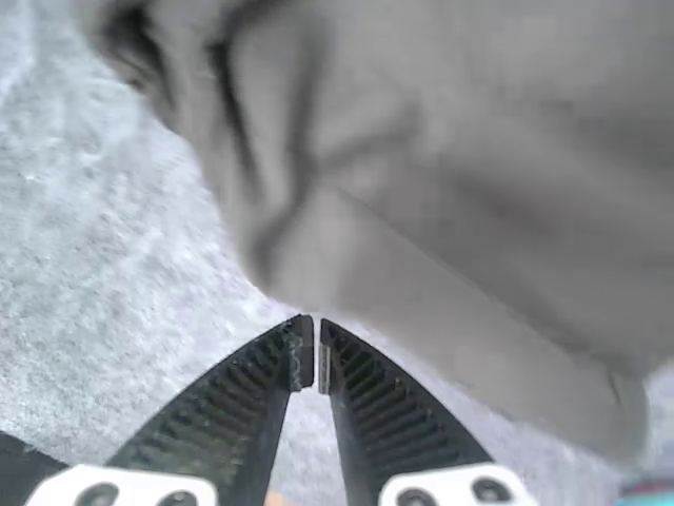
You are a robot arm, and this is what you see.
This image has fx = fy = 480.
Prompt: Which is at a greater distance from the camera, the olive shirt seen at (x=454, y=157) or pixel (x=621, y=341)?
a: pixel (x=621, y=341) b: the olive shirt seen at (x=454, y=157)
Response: a

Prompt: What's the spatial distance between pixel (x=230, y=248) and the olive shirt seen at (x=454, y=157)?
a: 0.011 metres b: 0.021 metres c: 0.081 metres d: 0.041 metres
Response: c

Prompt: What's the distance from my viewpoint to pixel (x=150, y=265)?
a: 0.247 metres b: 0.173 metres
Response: b

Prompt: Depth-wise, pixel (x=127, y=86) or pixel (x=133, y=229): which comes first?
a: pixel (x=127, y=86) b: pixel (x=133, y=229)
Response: a

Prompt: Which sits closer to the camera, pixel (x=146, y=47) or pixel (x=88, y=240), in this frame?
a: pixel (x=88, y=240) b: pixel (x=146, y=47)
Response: b

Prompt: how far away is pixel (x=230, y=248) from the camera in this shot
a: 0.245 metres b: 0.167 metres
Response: b

